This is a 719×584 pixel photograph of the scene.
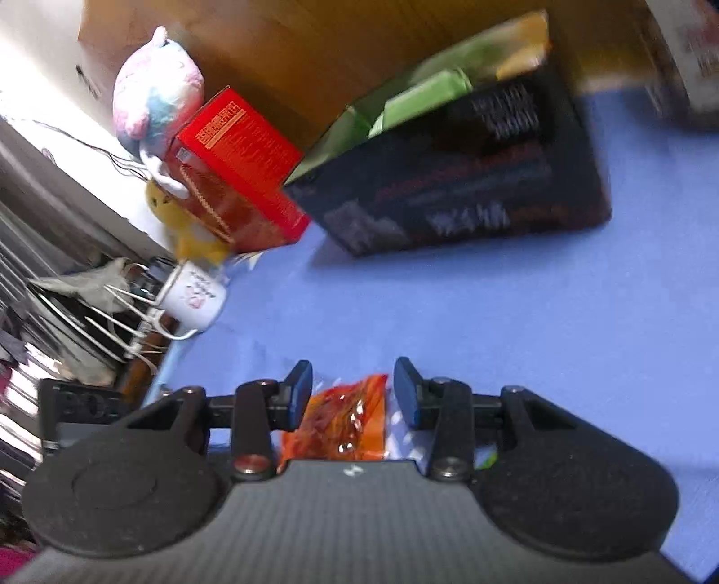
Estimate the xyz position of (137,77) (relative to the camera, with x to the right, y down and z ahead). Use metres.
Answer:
(-0.248, -0.248, 0.269)

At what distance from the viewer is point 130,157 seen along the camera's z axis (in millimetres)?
640

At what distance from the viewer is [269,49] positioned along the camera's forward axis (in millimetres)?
292

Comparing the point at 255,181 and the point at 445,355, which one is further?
the point at 255,181

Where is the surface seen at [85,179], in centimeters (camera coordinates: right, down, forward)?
(-64.1, -26.9, 58.4)

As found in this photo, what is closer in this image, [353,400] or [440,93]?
[353,400]

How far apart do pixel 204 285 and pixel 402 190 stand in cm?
36.7

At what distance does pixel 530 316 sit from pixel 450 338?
0.134 ft

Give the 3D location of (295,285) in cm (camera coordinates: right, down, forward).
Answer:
(-5.2, -0.5, 31.1)

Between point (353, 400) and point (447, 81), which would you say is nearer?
point (353, 400)

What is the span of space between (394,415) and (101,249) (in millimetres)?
1342

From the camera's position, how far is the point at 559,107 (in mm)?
98

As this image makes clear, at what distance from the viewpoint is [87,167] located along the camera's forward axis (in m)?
0.582

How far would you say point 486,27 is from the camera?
194 millimetres

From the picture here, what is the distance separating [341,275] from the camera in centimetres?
26.6

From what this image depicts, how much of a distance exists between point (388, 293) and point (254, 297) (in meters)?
0.212

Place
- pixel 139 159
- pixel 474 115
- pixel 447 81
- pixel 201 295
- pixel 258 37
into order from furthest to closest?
pixel 201 295, pixel 139 159, pixel 258 37, pixel 447 81, pixel 474 115

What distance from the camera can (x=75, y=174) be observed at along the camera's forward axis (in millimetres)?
565

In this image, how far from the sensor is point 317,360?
8.68 inches

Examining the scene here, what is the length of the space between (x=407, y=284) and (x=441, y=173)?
73 mm

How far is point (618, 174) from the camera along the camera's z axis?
5.02 inches

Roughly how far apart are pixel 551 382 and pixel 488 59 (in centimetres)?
20.3

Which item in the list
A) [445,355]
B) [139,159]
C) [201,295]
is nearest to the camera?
[445,355]
